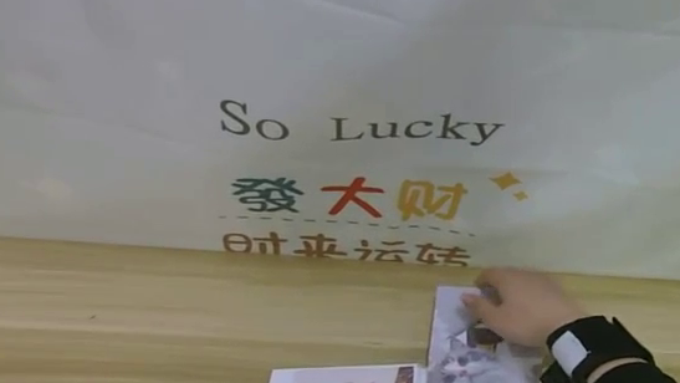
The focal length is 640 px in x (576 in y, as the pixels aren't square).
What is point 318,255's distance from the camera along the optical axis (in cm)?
68.9

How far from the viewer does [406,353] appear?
23.54 inches

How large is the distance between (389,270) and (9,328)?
13.22 inches

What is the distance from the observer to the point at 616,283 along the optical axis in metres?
0.59

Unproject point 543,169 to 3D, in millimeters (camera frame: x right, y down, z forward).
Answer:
(174, -22, 539)

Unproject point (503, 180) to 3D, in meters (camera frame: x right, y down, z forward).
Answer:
(0.143, -0.012, 0.556)

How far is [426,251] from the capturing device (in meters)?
0.66

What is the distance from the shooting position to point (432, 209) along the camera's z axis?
0.60 m

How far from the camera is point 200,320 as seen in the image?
645 millimetres

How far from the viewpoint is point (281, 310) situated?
651mm

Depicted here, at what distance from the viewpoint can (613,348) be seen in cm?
41.1

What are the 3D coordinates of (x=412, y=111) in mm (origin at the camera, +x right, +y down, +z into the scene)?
(55, -67, 490)

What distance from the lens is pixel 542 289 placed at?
1.714ft
